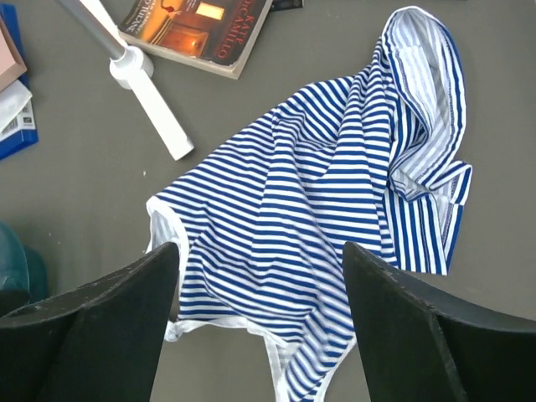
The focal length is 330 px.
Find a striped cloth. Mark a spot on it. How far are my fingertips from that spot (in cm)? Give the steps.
Where the fingertips would meet: pixel (259, 248), depth ≈ 14.9 cm
Striped cloth: pixel (348, 162), depth ≈ 34.7 cm
Forward = object depth - fingertip depth = 34.7 - 14.9 = 19.8 cm
Right of the fingertips ≈ 8.9 cm
Down from the fingertips ≈ -6.3 cm
Straight-line distance = √(forward² + right² + down²) = √(19.8² + 8.9² + (-6.3)²) = 22.6 cm
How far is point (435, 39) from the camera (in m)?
0.375
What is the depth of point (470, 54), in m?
0.400
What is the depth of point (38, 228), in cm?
45.3
